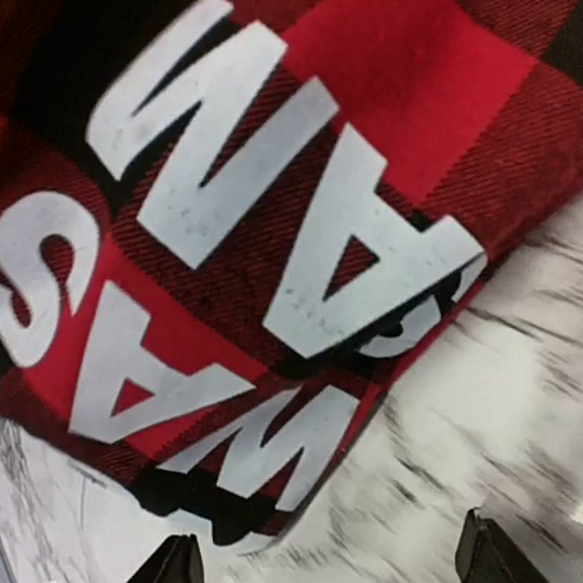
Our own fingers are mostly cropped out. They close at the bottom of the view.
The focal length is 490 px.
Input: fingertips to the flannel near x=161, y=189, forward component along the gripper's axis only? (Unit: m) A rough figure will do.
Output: 0.02 m
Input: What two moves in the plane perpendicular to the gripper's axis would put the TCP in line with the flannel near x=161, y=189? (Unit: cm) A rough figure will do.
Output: 3 cm left, 7 cm up
